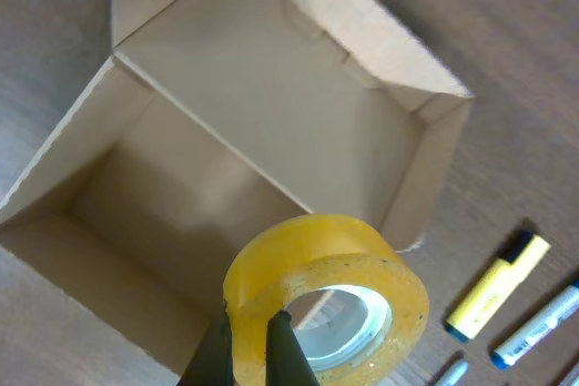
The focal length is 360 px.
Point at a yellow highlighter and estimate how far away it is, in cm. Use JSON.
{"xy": [510, 270], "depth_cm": 31.8}
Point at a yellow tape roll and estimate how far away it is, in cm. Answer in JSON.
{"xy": [320, 251], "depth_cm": 8.8}
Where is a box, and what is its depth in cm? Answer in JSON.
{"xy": [266, 111], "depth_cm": 22.9}
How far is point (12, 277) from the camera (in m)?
0.319
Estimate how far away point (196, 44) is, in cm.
22.3
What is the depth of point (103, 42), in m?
0.296
